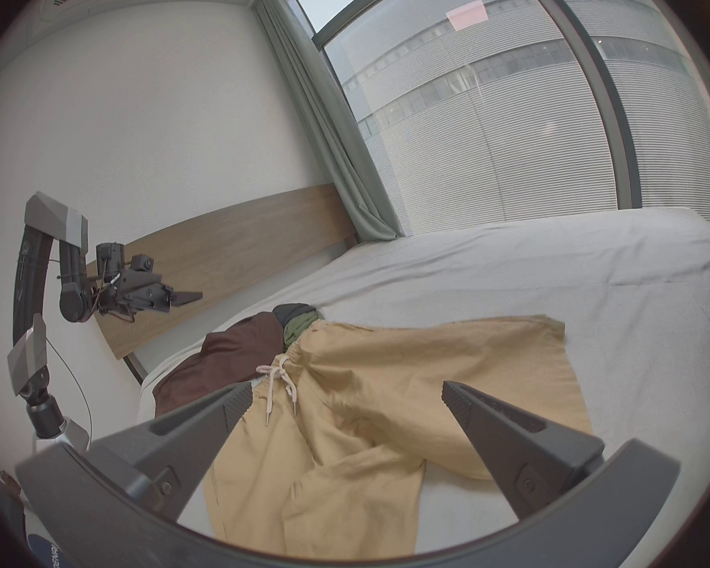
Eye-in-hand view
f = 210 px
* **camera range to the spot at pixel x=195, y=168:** 75 centimetres
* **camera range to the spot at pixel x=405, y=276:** 63 centimetres
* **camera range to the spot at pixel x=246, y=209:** 92 centimetres
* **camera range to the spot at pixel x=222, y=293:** 82 centimetres
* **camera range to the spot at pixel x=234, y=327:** 53 centimetres
